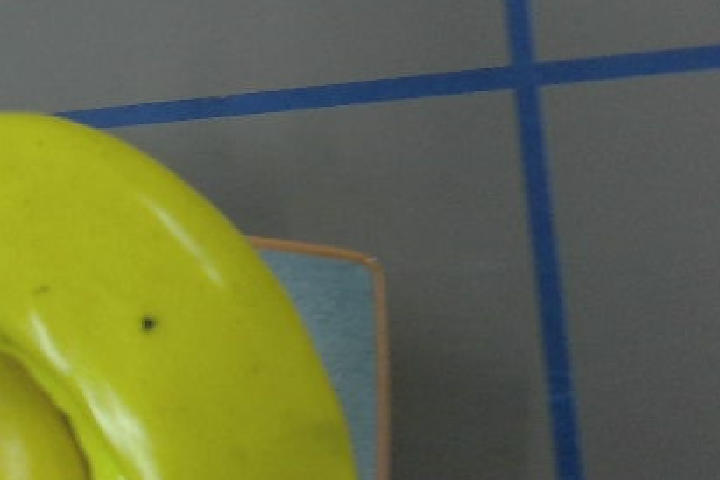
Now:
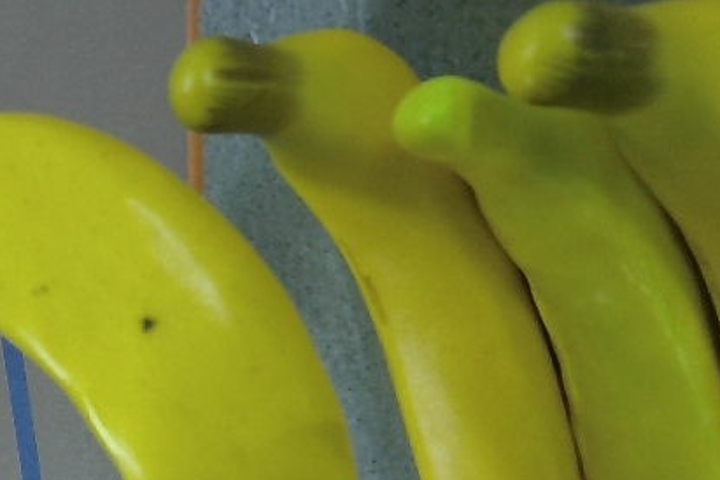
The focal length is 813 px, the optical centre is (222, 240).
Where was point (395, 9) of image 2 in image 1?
hidden
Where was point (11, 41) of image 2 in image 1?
out of view
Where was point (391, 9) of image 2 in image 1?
hidden
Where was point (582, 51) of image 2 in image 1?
hidden
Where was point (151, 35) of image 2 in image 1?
out of view
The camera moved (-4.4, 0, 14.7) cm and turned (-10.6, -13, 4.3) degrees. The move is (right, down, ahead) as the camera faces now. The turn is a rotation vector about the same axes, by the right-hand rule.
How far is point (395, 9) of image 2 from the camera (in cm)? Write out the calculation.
In image 1: hidden, so can't triangulate
Estimated depth ≈ 19.6 cm
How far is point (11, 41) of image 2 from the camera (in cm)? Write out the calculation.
In image 1: out of view, so can't triangulate
Estimated depth ≈ 31.7 cm
